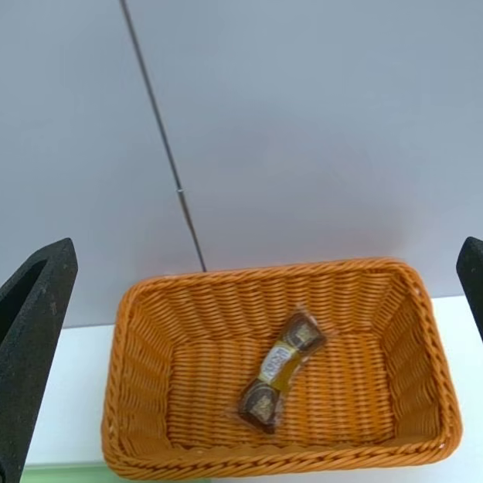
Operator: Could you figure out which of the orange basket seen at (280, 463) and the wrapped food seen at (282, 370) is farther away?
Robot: The wrapped food.
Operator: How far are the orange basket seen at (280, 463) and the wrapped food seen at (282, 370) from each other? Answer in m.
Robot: 0.102 m.
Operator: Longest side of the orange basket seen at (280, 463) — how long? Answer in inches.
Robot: 11.7 in.
